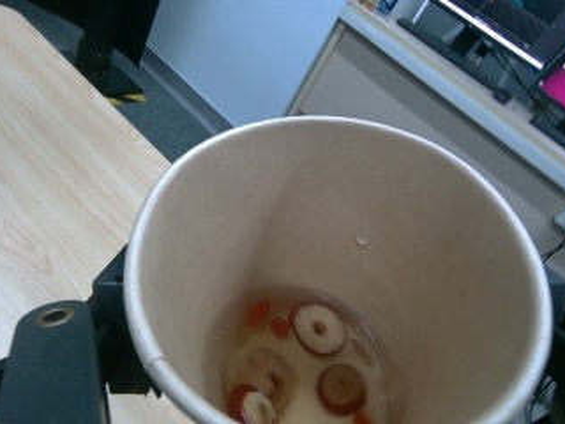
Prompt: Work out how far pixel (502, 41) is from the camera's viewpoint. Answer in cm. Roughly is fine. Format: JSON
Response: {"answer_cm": 143}

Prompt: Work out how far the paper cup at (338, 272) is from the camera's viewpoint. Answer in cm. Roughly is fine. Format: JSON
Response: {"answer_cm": 13}

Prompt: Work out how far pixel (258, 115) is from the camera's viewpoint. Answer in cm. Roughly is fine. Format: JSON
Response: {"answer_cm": 159}

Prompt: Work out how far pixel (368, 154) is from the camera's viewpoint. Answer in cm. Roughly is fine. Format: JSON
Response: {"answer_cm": 10}

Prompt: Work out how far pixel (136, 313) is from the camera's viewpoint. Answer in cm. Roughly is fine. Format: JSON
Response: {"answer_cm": 6}

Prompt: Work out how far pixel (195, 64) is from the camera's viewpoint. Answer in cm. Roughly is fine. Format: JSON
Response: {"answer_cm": 166}

